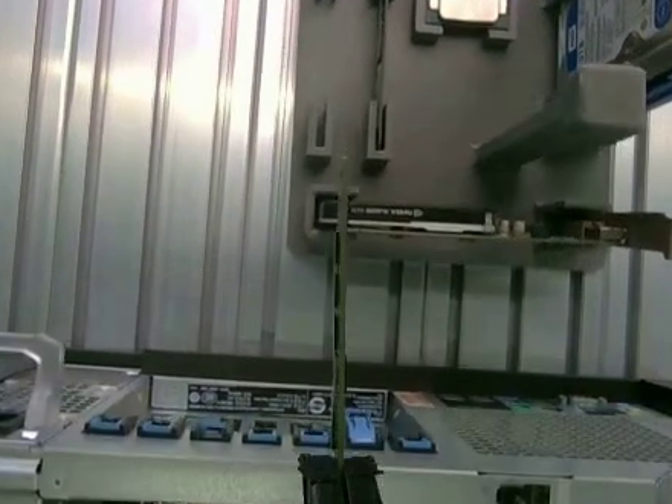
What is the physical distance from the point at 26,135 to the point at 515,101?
314 mm

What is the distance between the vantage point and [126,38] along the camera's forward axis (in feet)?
1.25

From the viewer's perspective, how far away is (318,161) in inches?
14.67

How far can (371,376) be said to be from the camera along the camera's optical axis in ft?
1.23

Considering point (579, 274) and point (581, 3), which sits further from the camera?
point (579, 274)

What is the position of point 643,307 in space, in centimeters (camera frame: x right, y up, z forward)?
(20.4, -3.7, 40.5)

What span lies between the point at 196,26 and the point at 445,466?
307mm

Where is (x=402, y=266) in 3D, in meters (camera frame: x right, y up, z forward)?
(0.043, -0.009, 0.392)

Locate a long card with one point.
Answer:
[494, 226]

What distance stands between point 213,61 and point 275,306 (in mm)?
163

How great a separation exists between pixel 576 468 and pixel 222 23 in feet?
1.06

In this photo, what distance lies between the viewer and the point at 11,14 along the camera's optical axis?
1.222ft

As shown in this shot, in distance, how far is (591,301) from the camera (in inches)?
15.84

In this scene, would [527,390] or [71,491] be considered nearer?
[71,491]

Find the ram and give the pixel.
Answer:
(341,321)

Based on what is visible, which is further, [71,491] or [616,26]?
[616,26]

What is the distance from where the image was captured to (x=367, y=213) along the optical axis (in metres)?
0.31

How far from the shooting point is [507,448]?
257mm

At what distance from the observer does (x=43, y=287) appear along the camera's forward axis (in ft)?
1.20
